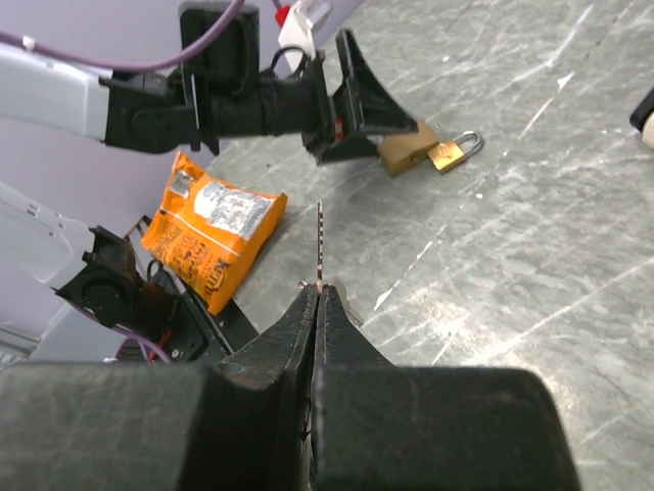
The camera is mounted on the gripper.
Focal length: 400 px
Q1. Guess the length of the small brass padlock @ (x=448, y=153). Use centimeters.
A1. around 6.0 centimeters

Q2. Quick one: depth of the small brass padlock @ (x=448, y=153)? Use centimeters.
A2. around 43.7 centimeters

